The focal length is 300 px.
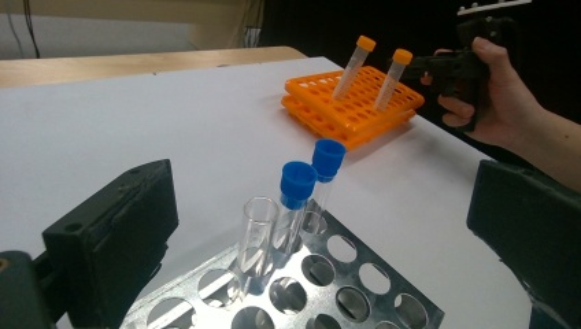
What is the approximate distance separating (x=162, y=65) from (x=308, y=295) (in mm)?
449

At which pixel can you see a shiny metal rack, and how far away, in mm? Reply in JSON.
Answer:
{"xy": [322, 287], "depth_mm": 151}

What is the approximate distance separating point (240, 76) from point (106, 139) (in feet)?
0.816

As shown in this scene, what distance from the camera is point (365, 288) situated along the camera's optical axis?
0.517ft

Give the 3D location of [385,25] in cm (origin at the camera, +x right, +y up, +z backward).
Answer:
(36.6, 53.4, -113.4)

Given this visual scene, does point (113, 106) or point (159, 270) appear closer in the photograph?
point (159, 270)

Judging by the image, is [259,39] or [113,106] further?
[259,39]

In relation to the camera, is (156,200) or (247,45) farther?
(247,45)

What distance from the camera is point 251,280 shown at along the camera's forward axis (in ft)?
0.467

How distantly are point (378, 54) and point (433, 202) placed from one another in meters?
0.970

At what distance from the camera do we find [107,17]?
1.340 metres

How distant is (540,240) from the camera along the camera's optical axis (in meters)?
0.075

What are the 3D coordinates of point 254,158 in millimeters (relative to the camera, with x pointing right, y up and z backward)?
(-40, 7, -334)

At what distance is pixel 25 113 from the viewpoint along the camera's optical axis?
284 millimetres

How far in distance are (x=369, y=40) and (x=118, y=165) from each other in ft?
1.006

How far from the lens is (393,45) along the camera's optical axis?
3.715 ft

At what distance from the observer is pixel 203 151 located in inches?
12.48

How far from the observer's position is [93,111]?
1.033 ft
